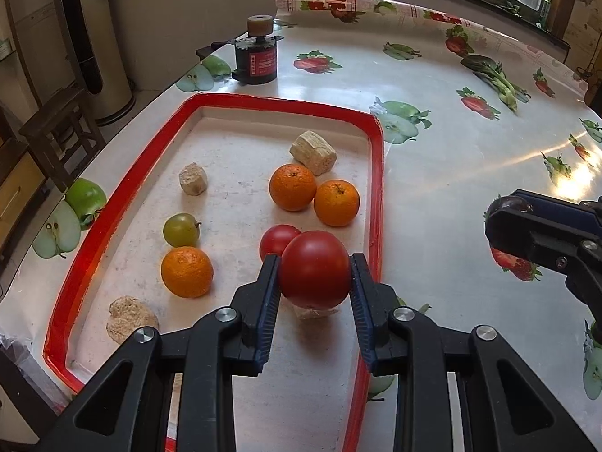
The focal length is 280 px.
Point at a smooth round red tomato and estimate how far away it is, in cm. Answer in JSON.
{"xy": [314, 269], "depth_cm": 10.3}
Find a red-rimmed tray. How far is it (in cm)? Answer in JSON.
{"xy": [375, 183], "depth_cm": 22.4}
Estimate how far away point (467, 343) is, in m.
0.067
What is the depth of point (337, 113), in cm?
27.5
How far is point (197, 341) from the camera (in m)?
0.065
